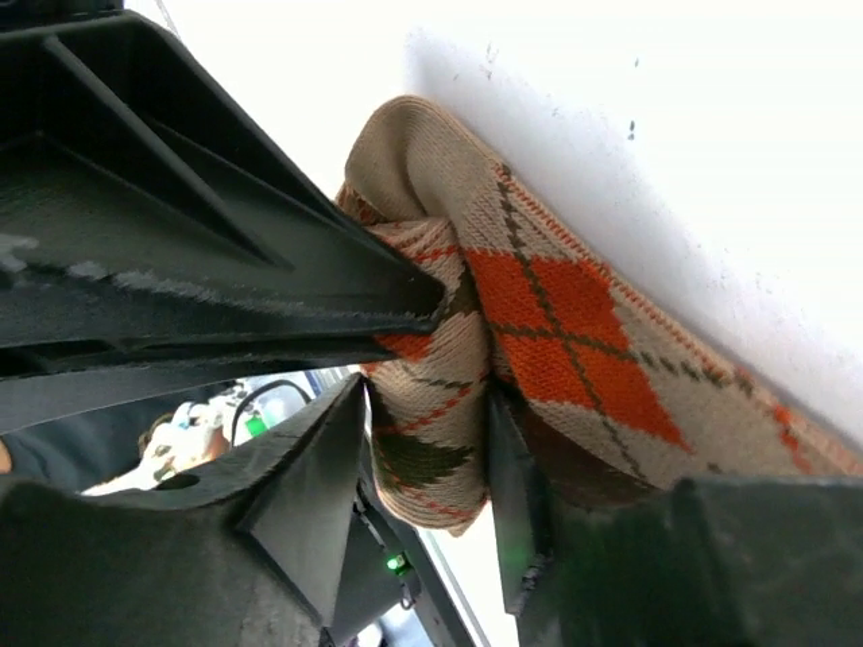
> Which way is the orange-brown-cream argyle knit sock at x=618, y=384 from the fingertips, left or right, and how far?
right 3.9 centimeters
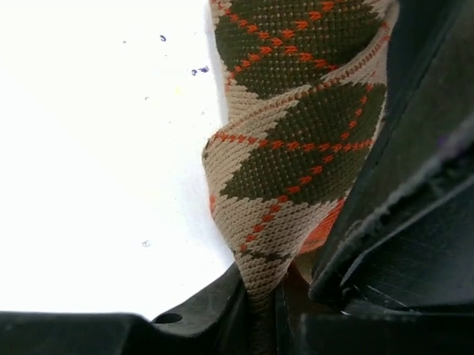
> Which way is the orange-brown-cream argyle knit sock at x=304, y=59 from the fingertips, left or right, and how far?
right 1.1 centimeters
